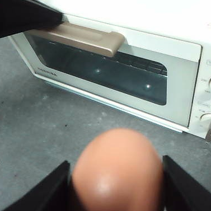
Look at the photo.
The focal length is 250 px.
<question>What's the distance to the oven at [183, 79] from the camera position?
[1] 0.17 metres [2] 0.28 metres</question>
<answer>2</answer>
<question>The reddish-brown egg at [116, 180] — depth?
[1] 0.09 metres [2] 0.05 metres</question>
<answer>1</answer>
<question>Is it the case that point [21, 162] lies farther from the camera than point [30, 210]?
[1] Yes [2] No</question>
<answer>1</answer>
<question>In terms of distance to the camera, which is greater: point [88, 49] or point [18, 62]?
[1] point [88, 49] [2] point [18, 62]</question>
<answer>2</answer>
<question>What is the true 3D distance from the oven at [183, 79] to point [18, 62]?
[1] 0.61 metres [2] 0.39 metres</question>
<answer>2</answer>
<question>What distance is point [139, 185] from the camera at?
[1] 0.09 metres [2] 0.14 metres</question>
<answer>1</answer>
